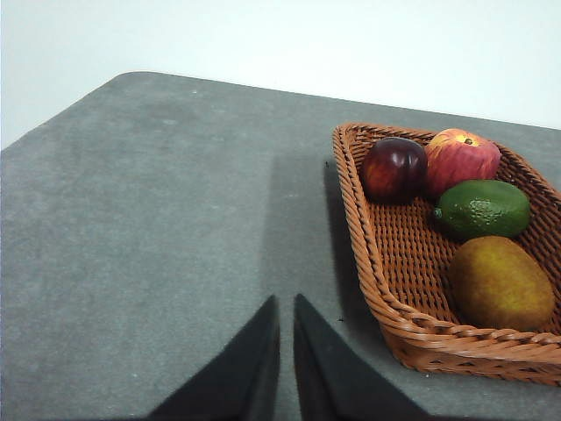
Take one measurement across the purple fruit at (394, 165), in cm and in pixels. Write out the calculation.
Actual size ≈ 6.3 cm
Endpoints: (394, 137), (394, 203)
Size in pixels = 203 - 137 = 66 px
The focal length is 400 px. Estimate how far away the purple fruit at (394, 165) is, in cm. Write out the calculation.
Depth = focal length · actual size / size in pixels = 400 · 6.3 / 66 = 38.2 cm
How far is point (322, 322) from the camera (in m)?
0.102
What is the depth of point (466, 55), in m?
0.666
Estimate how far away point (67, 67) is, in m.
0.670
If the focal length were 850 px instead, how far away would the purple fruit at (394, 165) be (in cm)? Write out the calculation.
Depth = focal length · actual size / size in pixels = 850 · 6.3 / 66 = 81.1 cm
